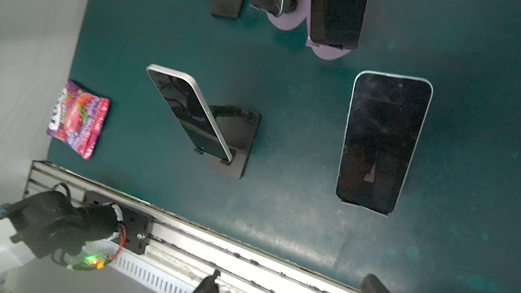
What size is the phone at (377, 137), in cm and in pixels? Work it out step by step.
True span ≈ 14.2 cm
Edge pixels: (356, 204), (397, 75)
Span in pixels = √((397 − 356)² + (204 − 75)²) = 135 px
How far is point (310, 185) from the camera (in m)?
0.37
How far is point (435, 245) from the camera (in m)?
0.31
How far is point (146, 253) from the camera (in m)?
0.46
